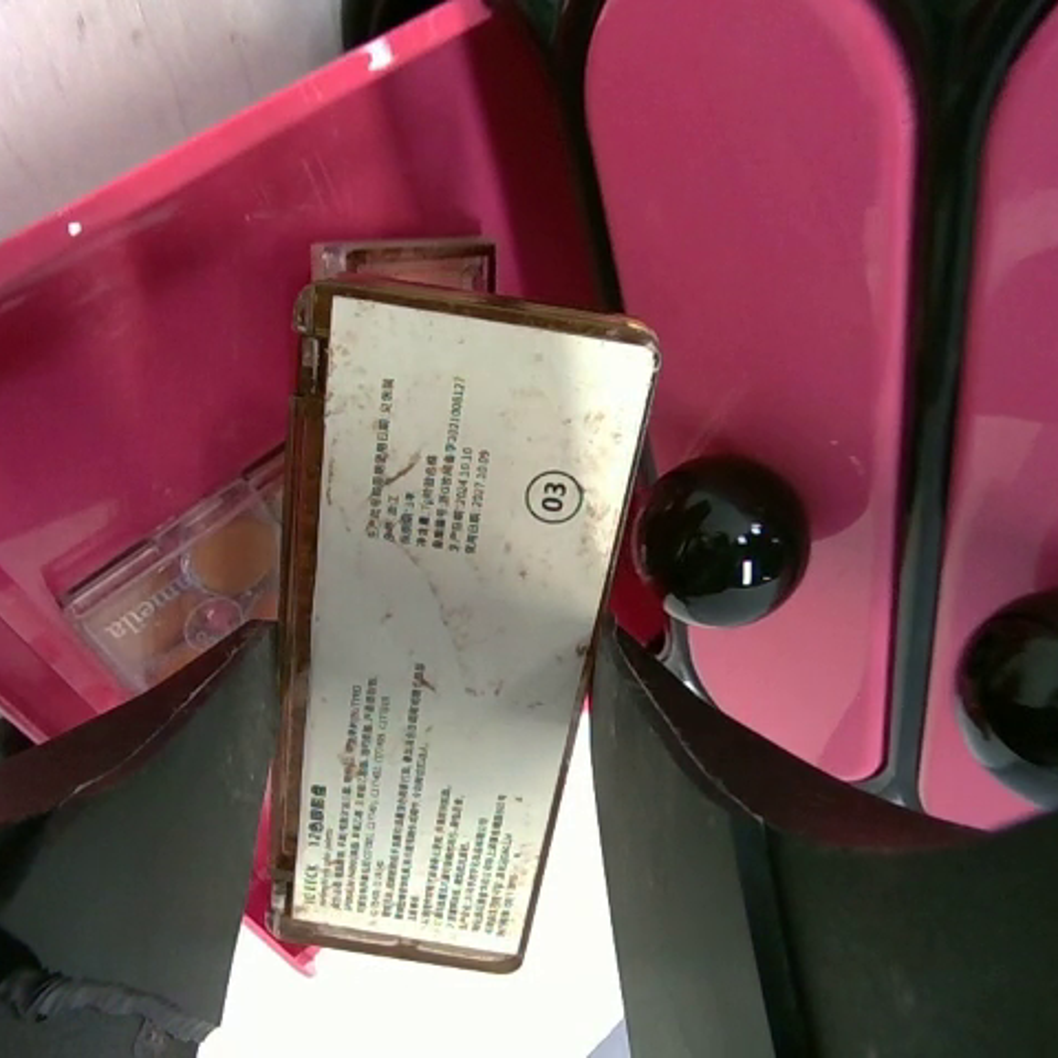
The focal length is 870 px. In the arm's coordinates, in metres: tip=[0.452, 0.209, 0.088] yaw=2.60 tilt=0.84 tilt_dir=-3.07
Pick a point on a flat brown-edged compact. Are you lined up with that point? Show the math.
Flat brown-edged compact: pixel (459, 618)
Spot straight below the gripper: (433, 638)
Offset right in the image ≈ -0.003 m
Offset up in the image ≈ 0.010 m
Image right, in the arm's axes = (cos(yaw), sin(yaw)) = (cos(2.60), sin(2.60)) = (-0.857, 0.516)
Image up, in the arm's axes = (-sin(yaw), cos(yaw)) = (-0.516, -0.857)
Move = offset right × image right + offset up × image up = -0.003 × (-0.857, 0.516) + 0.010 × (-0.516, -0.857) = (-0.003, -0.010) m
New position = tip + move = (0.452, 0.209) + (-0.003, -0.010) = (0.449, 0.199) m
Length of the move = √((-0.003)² + (-0.010)²) = 0.010 m
Lined up (within 0.02 m)? 0.010 < 0.02, so yes
